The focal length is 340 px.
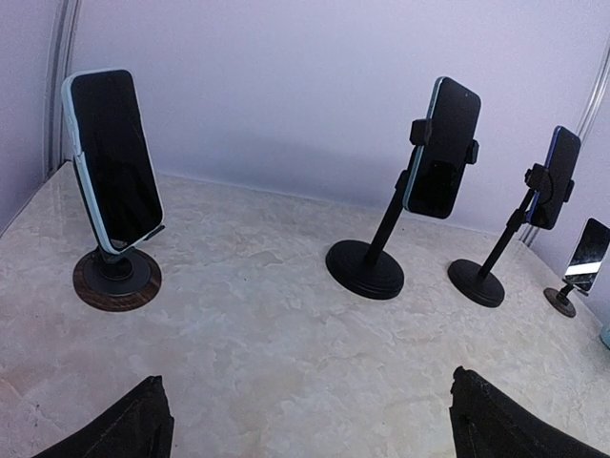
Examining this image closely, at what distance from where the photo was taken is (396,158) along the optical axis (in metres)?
0.645

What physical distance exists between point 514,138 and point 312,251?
0.592 metres

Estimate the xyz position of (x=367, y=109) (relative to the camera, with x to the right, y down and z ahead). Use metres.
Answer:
(0.111, -0.218, 0.577)

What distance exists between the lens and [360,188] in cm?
66.4

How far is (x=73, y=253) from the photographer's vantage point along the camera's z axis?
1.006 feet

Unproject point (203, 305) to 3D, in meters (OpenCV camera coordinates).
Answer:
(-0.101, 0.074, 0.315)

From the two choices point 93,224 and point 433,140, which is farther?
point 433,140

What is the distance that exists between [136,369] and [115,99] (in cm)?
21.6

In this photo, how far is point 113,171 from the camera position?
0.771ft

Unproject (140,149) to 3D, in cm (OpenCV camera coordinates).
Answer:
(-14.2, -6.9, 26.0)

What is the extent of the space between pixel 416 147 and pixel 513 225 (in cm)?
24.9

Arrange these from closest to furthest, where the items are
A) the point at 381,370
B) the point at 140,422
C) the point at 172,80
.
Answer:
the point at 140,422 < the point at 381,370 < the point at 172,80

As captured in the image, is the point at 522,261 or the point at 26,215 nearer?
the point at 26,215

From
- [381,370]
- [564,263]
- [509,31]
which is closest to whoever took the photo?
[381,370]

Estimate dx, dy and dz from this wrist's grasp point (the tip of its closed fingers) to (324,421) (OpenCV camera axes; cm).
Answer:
(1.4, 10.5, 15.1)

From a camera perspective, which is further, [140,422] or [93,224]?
[93,224]

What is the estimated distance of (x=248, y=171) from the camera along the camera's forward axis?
59.3 cm

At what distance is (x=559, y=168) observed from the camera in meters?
0.369

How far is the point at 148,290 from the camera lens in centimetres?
29.7

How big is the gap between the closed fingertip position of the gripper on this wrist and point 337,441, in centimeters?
18.1

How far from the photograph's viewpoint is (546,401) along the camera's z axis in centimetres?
31.6

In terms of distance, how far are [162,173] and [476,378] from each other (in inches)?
22.90

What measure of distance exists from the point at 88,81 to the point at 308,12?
391 millimetres

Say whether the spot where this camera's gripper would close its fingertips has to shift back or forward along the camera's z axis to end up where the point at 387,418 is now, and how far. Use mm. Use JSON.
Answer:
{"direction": "forward", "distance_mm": 166}

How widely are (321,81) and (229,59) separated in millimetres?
159

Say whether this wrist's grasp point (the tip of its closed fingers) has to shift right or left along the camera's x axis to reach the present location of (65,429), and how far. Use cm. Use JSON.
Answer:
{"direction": "left", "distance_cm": 16.8}

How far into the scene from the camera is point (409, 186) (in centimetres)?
32.7
